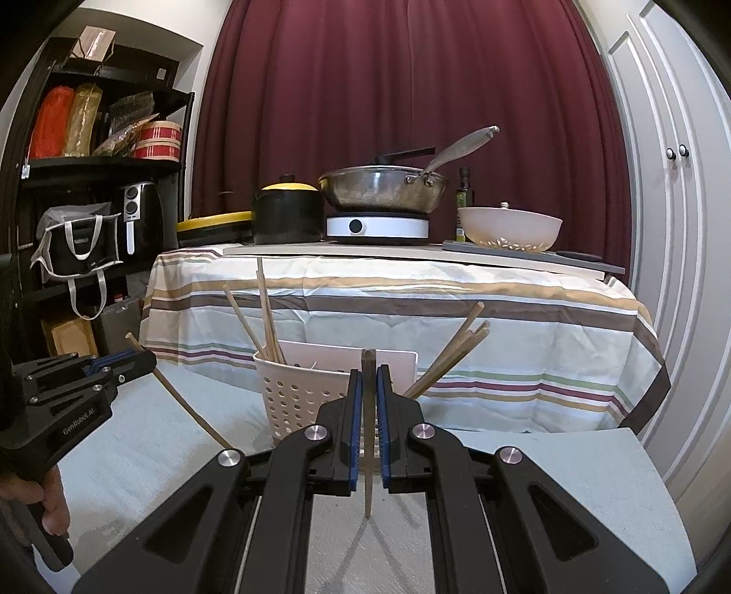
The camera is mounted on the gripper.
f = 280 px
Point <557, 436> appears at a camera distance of 13.1 inches.
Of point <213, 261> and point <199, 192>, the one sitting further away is point <199, 192>.
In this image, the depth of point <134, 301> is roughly 29.0 inches.
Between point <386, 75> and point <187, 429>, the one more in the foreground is point <187, 429>.
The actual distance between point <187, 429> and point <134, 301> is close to 27.6 inches.
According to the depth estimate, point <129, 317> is 27.9 inches from the camera.
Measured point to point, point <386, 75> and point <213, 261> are 36.3 inches apart.
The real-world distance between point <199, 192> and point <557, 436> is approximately 57.1 inches.
